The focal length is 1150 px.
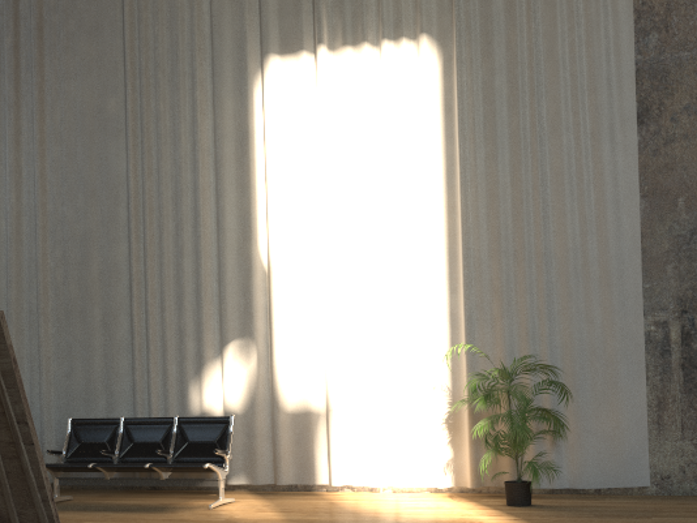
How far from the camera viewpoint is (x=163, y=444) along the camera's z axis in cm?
1100

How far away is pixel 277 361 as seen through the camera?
37.8 feet

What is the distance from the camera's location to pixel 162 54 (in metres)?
12.2

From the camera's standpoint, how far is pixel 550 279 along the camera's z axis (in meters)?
10.9

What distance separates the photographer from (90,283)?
483 inches

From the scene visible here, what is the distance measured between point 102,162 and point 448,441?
15.6ft

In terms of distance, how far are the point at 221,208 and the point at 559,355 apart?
12.2 feet

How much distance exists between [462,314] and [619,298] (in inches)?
56.3

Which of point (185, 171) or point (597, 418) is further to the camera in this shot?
point (185, 171)

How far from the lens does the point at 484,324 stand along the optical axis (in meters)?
11.0

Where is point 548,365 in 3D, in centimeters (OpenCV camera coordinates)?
(172, 91, 996)

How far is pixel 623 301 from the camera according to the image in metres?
10.7

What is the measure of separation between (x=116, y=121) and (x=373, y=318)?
3.56 metres

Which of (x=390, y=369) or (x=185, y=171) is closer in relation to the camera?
(x=390, y=369)

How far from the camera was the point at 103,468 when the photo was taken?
35.4ft

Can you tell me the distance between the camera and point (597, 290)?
10.8 meters

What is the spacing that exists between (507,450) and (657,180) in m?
2.90

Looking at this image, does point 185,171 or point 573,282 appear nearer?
point 573,282

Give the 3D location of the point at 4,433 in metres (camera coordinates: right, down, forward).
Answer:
(-1.46, 0.73, 4.74)

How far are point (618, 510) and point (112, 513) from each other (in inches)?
174

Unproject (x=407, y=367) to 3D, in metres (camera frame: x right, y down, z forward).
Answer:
(0.58, 1.03, 11.18)
